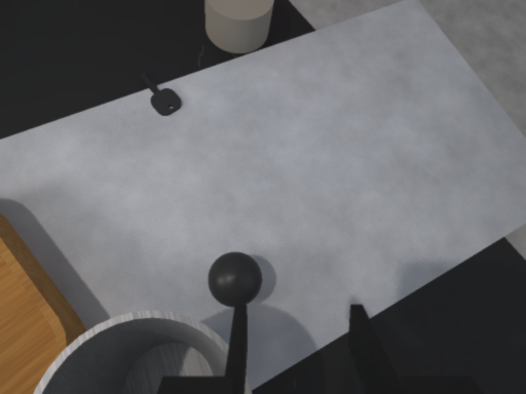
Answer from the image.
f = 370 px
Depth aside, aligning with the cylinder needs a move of 3.0 centimeters left and 12.5 centimeters up.
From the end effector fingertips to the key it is 23.6 centimeters.
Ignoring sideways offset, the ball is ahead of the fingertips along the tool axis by 10.6 centimeters.
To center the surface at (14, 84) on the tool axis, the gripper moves 20.3 centimeters left and 7.9 centimeters up.
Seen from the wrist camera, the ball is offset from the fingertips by 2.8 centimeters left.
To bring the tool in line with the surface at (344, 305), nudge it right.
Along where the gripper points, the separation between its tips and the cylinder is 21.7 centimeters.
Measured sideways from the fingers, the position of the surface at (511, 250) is 18.4 centimeters right.
